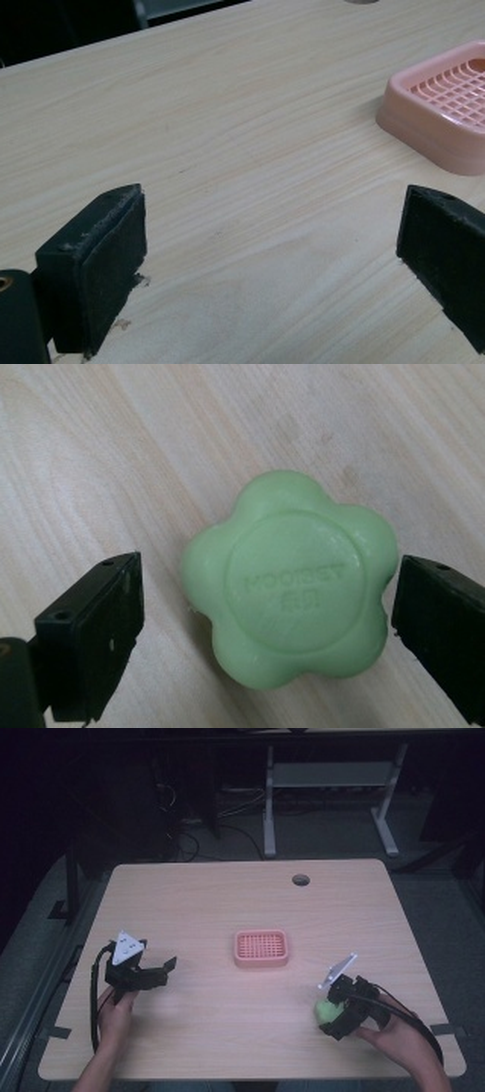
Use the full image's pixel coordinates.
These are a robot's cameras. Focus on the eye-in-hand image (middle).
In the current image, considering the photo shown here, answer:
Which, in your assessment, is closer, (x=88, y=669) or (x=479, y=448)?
(x=88, y=669)

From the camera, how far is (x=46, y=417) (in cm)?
12.6

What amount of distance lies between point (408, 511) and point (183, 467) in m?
0.088

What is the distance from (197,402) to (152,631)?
0.090 m

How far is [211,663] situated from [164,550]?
4.7 centimetres

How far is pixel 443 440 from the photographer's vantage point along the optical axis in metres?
0.129

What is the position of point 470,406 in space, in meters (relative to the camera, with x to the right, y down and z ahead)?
(0.089, -0.054, 0.129)

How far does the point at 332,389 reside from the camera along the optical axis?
0.422 ft

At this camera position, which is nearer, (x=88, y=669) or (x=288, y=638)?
(x=88, y=669)

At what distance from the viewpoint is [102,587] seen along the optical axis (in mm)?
72

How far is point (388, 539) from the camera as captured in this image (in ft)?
0.308

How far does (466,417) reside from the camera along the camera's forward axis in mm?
129

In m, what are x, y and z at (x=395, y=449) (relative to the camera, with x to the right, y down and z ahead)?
(0.059, -0.037, 0.128)

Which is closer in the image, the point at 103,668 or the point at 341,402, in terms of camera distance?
the point at 103,668

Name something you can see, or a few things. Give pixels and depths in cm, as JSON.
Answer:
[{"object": "green flower-shaped soap", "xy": [291, 578], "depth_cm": 9.0}]

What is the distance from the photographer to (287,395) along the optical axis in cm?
12.8

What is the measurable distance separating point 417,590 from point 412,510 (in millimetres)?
54

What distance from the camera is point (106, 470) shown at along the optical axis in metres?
0.126
